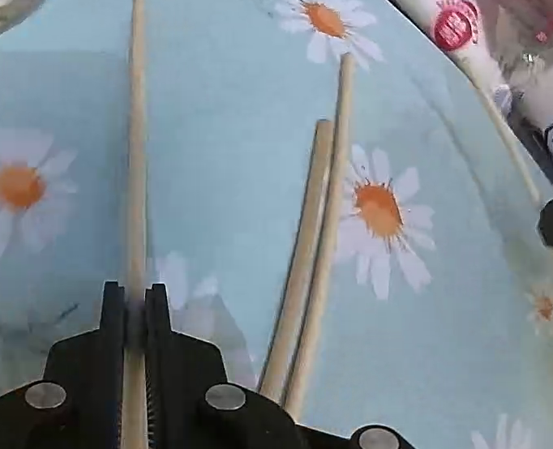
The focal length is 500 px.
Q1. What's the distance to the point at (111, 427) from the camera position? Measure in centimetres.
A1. 7.3 centimetres

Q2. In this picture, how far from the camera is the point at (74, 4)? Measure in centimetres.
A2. 16.3 centimetres

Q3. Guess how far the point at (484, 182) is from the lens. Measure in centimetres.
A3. 23.2 centimetres

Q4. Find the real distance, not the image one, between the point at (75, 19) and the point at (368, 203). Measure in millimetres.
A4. 129 millimetres

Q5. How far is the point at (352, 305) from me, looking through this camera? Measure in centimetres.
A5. 16.9 centimetres

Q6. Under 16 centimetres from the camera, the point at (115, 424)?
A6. yes

